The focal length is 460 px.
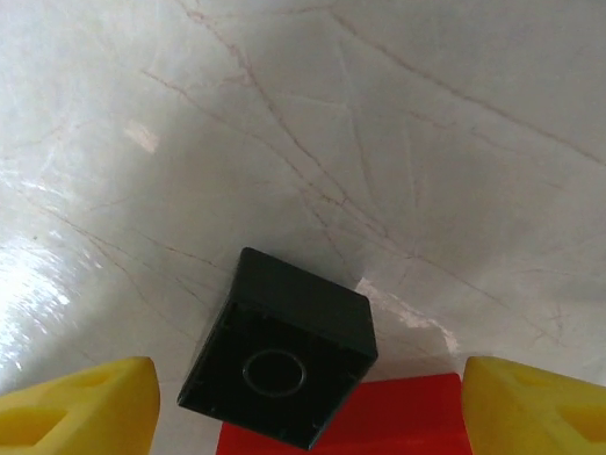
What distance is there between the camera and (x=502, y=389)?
77 millimetres

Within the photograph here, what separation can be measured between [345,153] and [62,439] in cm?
6.9

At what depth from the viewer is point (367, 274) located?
10.9 centimetres

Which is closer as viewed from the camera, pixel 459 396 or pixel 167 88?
pixel 167 88

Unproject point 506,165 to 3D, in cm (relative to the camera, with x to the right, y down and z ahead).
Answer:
(4.3, -1.3, 9.6)

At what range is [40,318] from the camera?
0.12 meters

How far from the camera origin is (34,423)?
72 millimetres

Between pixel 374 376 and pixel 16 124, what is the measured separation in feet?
0.34

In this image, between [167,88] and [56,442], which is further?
[167,88]

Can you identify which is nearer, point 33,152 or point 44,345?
point 33,152

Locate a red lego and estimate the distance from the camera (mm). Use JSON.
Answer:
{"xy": [350, 440], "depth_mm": 111}

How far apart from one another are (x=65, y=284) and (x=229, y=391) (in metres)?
0.05

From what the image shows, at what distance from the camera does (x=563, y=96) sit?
0.293 ft

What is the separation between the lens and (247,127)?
94 mm

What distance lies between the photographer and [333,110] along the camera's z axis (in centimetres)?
9.2

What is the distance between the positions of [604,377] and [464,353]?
3.9cm

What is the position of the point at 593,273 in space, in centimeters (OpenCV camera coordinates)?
(6.9, 1.1, 10.7)

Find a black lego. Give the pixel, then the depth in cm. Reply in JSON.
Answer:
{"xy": [280, 349], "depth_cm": 9.3}

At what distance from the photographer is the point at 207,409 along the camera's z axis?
0.10 metres
